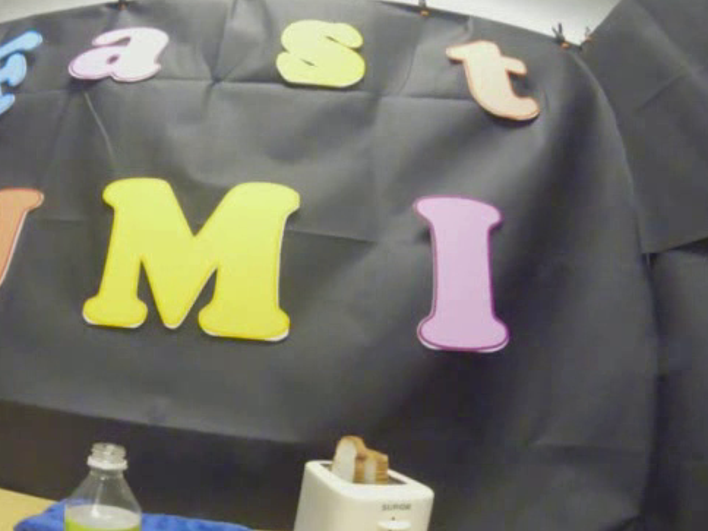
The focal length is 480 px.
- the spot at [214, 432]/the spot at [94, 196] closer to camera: The spot at [214, 432]
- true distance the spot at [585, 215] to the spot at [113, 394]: 96.5 centimeters
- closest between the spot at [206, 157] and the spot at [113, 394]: The spot at [113, 394]
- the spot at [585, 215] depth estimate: 87.4 centimeters
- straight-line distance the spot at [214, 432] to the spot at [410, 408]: 32.0 centimeters
